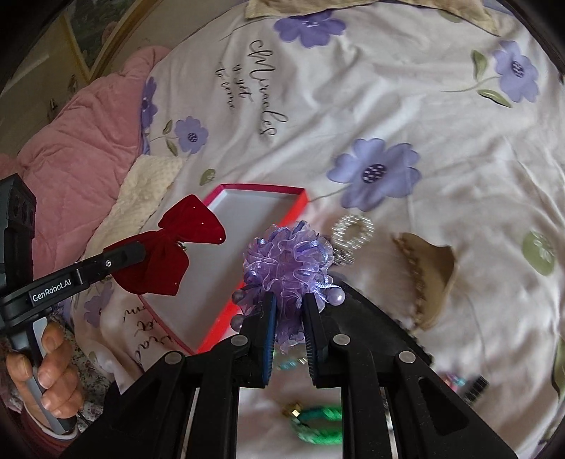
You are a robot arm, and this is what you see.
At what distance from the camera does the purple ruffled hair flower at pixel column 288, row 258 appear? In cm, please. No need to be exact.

13 cm

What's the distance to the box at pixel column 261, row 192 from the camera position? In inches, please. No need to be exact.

16 in

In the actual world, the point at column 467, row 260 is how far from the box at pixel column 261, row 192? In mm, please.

349 mm

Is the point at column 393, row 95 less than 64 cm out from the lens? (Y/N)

Y

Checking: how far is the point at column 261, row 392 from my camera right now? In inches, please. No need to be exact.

7 in

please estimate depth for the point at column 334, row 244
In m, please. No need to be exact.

0.29 m

